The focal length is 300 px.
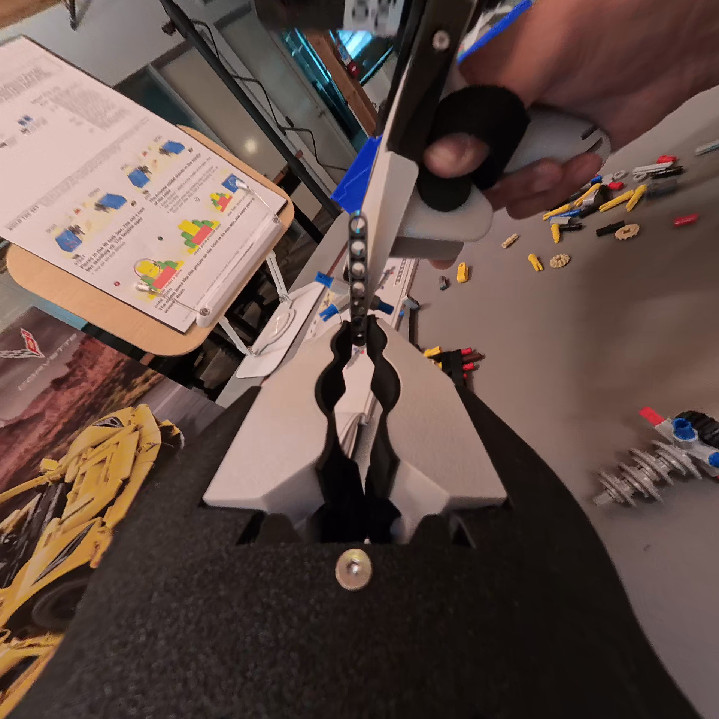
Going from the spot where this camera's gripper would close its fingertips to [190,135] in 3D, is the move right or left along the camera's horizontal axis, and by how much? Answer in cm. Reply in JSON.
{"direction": "left", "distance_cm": 27.1}

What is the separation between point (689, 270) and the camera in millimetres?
173

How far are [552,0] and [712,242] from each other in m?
0.159

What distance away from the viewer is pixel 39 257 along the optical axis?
37.0cm

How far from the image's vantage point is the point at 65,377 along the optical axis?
12.09 inches

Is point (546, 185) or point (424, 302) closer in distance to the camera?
point (546, 185)

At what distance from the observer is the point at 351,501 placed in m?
0.227

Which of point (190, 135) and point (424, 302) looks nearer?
point (424, 302)

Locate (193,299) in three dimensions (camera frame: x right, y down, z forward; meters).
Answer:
(-0.230, -0.083, 0.417)

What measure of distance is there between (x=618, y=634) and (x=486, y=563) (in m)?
0.020

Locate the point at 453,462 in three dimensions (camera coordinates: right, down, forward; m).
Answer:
(0.022, 0.025, 0.072)

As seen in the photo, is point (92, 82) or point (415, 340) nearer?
point (415, 340)

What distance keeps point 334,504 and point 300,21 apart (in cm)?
29.3

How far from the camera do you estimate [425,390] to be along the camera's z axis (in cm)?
9.5

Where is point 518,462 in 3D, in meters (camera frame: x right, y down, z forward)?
(0.038, 0.025, 0.072)

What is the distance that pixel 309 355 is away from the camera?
0.110m

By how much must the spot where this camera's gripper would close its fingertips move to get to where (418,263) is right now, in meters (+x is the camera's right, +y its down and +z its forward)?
(0.075, -0.107, 0.230)

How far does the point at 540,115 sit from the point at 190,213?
1.527 ft

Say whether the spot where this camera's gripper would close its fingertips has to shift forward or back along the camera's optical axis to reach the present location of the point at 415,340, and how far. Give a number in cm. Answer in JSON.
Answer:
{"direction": "forward", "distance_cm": 14.7}

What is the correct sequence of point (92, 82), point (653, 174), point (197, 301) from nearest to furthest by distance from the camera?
point (653, 174)
point (197, 301)
point (92, 82)

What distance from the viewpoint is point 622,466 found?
12.9 centimetres

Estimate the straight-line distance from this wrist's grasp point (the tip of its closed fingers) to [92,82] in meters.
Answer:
0.648

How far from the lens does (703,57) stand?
0.439ft

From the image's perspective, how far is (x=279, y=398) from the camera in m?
0.091

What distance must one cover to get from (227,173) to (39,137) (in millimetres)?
234

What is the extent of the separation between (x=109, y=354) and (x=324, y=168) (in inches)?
220.54

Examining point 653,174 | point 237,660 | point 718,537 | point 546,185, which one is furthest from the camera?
point 653,174
